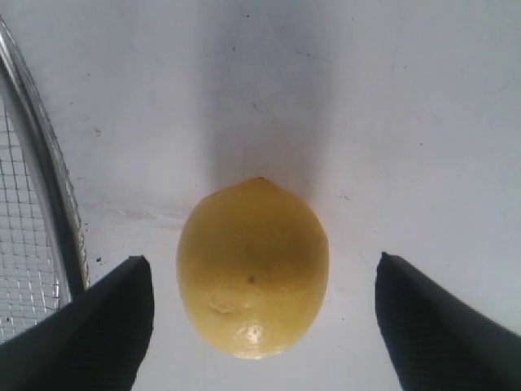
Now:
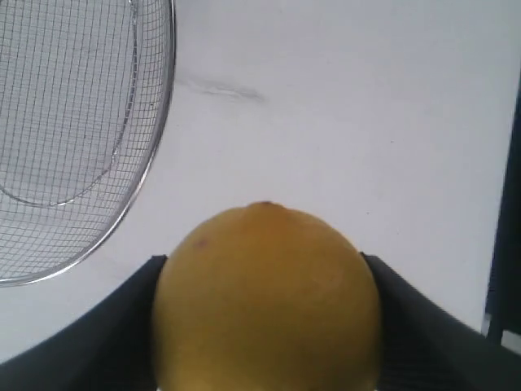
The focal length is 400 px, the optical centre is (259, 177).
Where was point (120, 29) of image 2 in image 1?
[11, 141]
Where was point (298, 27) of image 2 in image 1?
[352, 82]
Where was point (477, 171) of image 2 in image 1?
out of view
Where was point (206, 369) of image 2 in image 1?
moved
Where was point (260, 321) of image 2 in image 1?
moved
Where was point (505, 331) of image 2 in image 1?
out of view
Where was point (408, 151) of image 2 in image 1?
out of view
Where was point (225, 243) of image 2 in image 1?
moved
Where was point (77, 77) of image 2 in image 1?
out of view
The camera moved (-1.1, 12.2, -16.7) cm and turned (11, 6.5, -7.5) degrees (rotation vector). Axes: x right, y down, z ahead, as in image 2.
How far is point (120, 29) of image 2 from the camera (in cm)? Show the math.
In image 1: (11, 141)
Lens distortion: small
Corrected for the turn = (11, 141) rotated by (-11, -6.5, 7.5) degrees = (-52, 180)
Parallax in x = -52 - 120 = -172 px
Pixels from centre = -52 - 259 = -311 px
Depth = (focal length * move right - pixels from centre * move ahead) / parallax = (400 * (-1.1) - (-311) * (-16.7)) / (-172) = (-440 - 5193.7) / (-172) = -5633.7 / (-172) = 32.8 cm
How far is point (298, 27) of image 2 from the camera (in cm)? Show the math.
In image 1: (352, 82)
Lens distortion: small
Corrected for the turn = (352, 82) rotated by (-11, -6.5, 7.5) degrees = (310, 171)
Parallax in y = 171 - 27 = 144 px
Pixels from centre = 171 - 177 = -6 px
Depth = (focal length * move down - pixels from centre * move ahead) / parallax = (400 * 12.2 - (-6) * (-16.7)) / 144 = (4880 - 100.2) / 144 = 4779.8 / 144 = 33.2 cm
